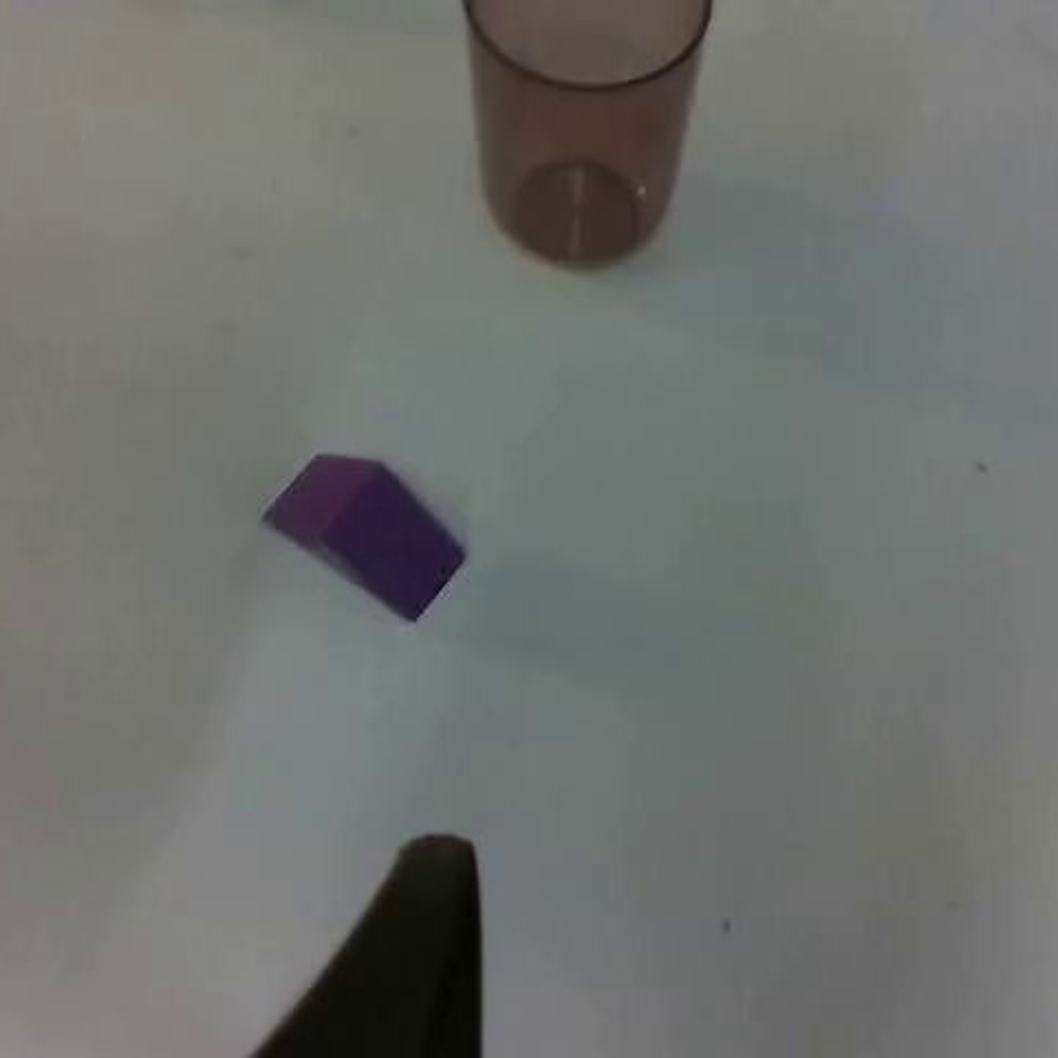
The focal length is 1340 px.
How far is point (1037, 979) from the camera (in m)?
0.369
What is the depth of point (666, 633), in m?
0.405
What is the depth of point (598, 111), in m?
0.370
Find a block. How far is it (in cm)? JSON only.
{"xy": [364, 534], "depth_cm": 38.2}
